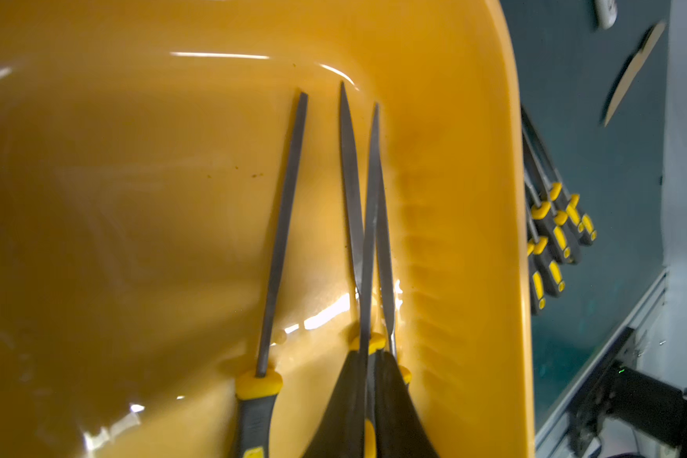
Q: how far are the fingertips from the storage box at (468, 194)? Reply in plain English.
Straight-line range from the fingertips to the storage box at (468, 194): 7.0 cm.

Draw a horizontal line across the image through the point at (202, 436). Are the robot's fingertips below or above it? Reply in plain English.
The robot's fingertips appear above the point at (202, 436) in the image.

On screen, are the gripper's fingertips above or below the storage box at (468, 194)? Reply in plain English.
In the image, the gripper's fingertips are below the storage box at (468, 194).

